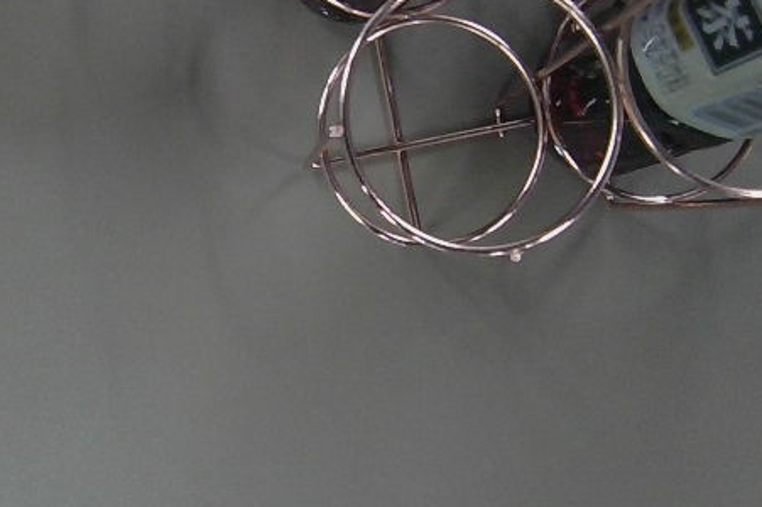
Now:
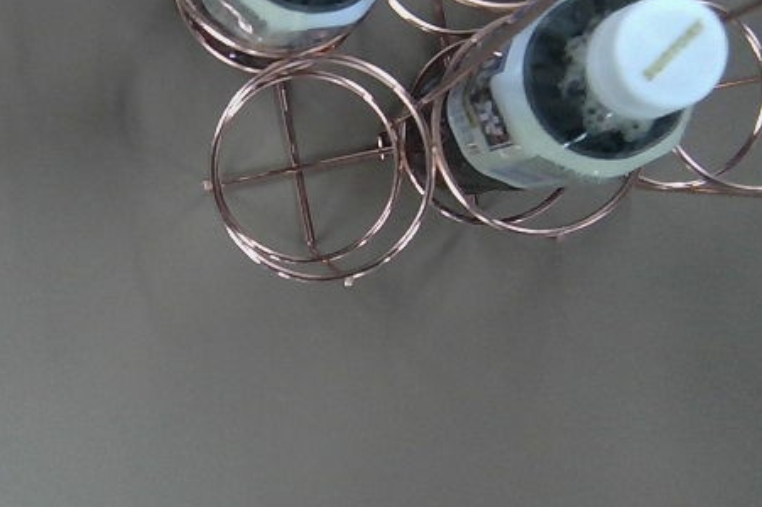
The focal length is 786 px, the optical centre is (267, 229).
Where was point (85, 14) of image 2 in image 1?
out of view
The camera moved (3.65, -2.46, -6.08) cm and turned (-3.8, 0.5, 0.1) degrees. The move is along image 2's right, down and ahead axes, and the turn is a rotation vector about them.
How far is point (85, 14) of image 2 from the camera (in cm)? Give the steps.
Match in image 1: out of view, so can't triangulate
Estimated depth: about 37.0 cm
